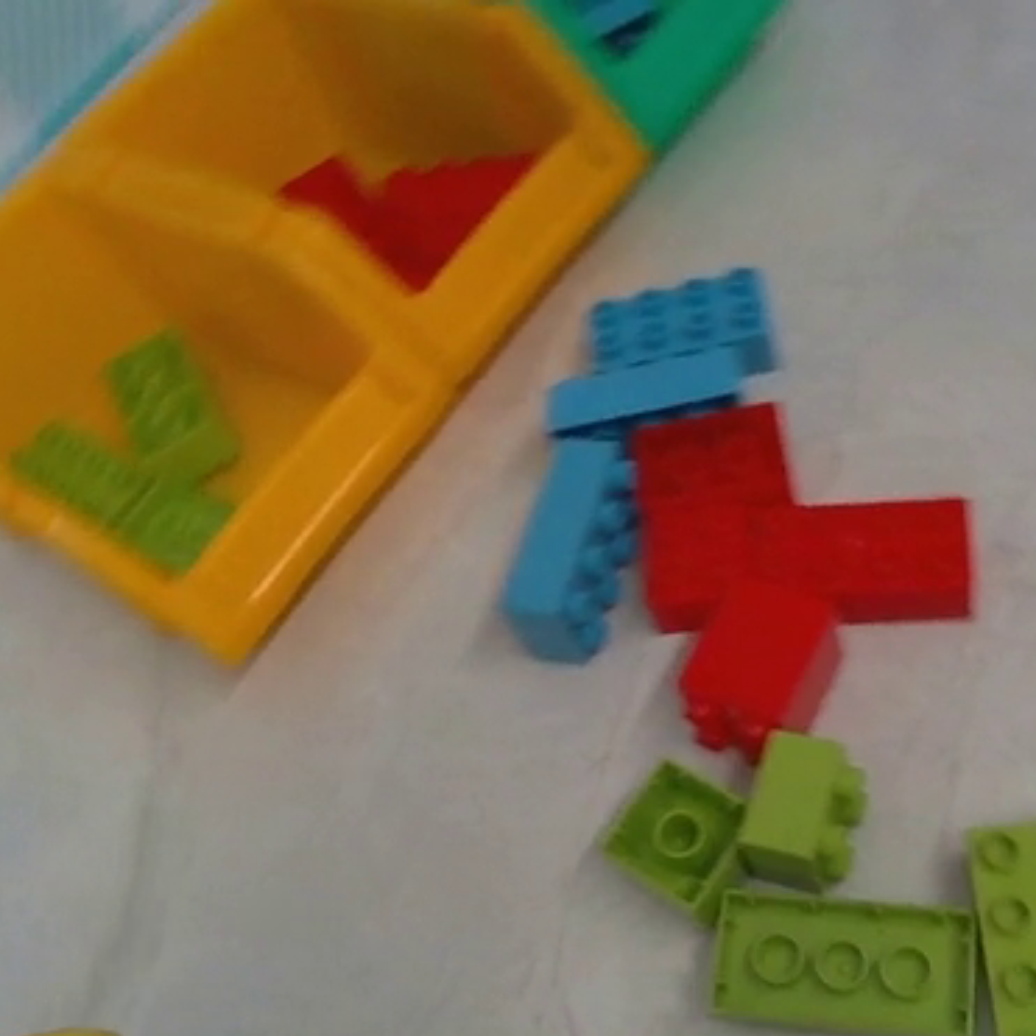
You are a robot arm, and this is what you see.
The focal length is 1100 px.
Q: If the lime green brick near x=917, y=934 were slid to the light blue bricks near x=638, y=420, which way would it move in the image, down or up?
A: up
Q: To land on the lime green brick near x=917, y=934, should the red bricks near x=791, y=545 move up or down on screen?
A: down
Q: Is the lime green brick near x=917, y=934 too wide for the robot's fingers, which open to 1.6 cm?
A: Yep.
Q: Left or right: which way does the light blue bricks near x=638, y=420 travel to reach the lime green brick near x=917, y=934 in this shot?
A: right
